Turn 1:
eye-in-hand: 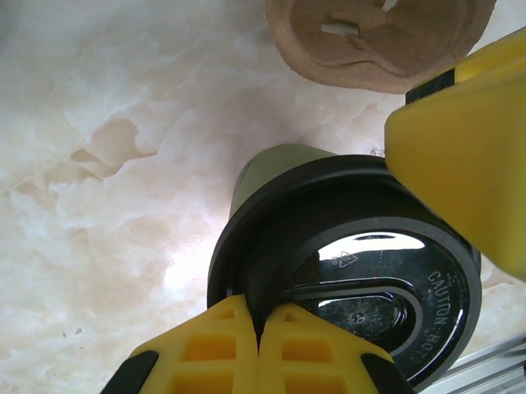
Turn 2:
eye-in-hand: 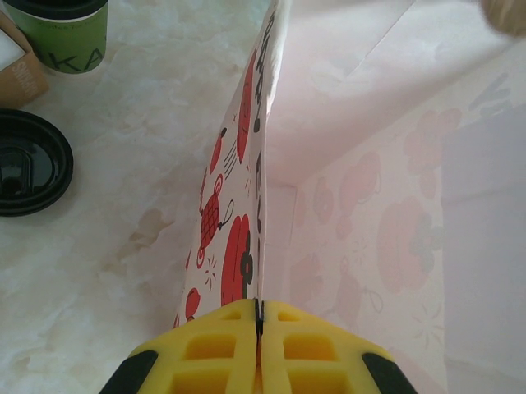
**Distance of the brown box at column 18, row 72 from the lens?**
10.6 inches or so.

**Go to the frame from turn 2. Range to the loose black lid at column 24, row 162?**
10.9 inches.

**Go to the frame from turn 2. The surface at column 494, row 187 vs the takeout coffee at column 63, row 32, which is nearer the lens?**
The surface at column 494, row 187 is the nearer one.

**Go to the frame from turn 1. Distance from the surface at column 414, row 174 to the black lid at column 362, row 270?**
Estimated: 1.2 inches.

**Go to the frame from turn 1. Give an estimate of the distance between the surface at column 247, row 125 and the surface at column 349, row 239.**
I get 4.8 inches.

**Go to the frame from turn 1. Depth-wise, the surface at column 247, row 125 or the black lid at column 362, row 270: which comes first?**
The black lid at column 362, row 270 sits closer.

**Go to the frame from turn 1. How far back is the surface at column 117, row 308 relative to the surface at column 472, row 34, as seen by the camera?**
Just about 2.7 inches.

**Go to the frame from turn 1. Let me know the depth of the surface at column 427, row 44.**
6.2 inches.

